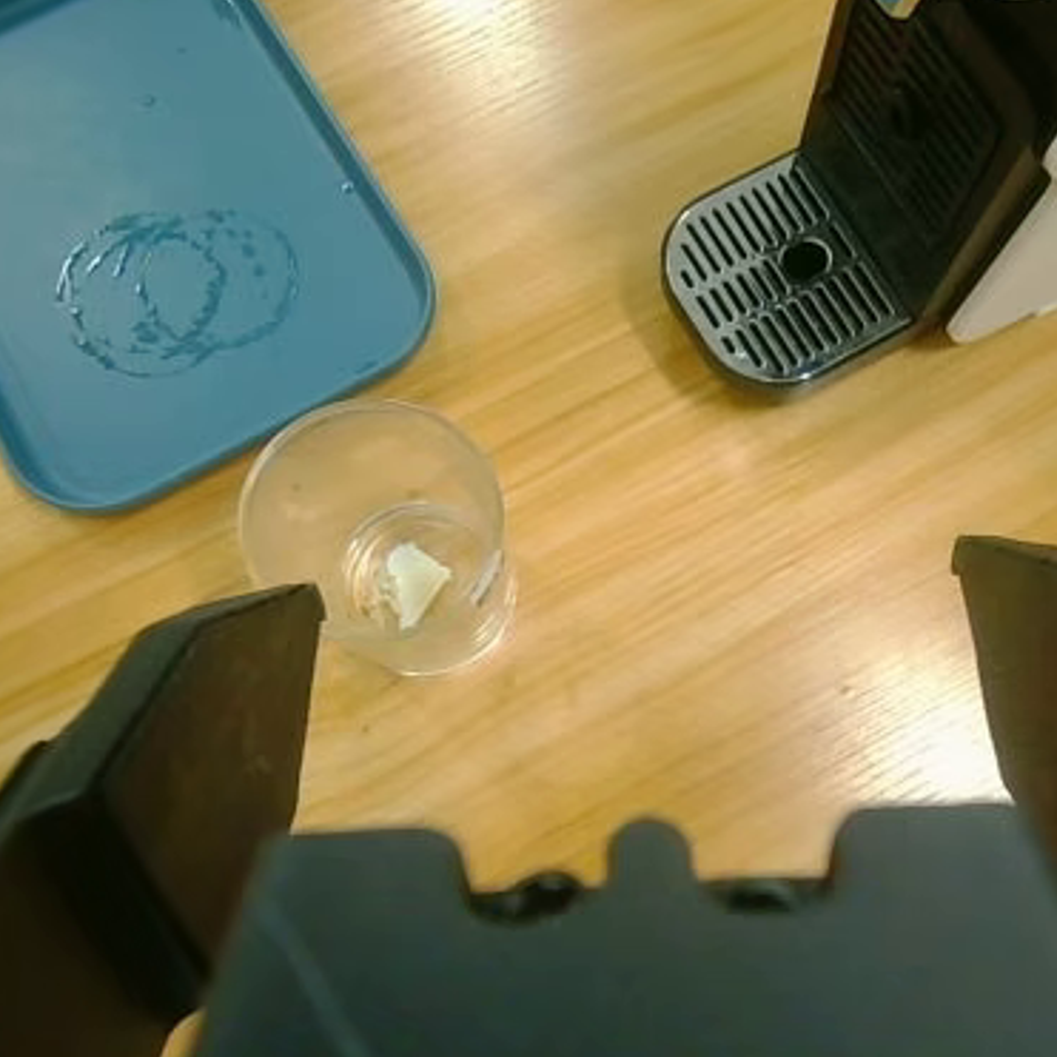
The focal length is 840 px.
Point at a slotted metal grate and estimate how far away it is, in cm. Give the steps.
Pixel: (773, 283)
Edges: (712, 194), (833, 370)
Span in pixels = √((833 - 712)² + (370 - 194)²) = 214 px
Actual span ≈ 8.3 cm
Depth = focal length × actual span / span in pixels = 840 × 8.3 / 214 = 32.6 cm
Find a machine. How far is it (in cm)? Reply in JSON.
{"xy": [1052, 89], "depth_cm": 21.8}
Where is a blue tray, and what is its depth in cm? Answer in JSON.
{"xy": [160, 260], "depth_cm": 33.1}
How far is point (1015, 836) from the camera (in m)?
0.055
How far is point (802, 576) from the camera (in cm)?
32.6
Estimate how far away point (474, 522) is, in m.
0.313
